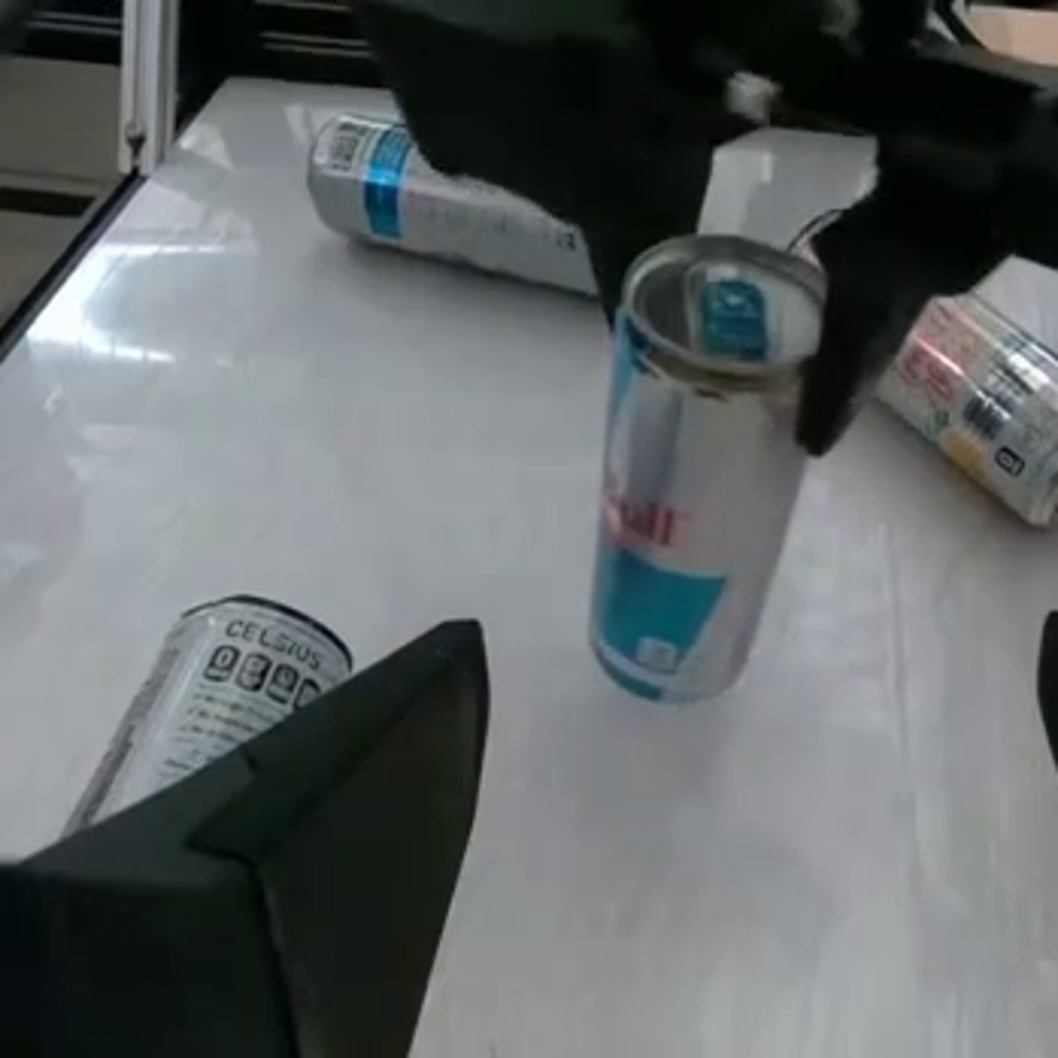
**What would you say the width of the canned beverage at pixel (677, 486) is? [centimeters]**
That'd be about 4.9 centimeters.

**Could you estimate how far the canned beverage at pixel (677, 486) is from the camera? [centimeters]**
I'd say 23.7 centimeters.

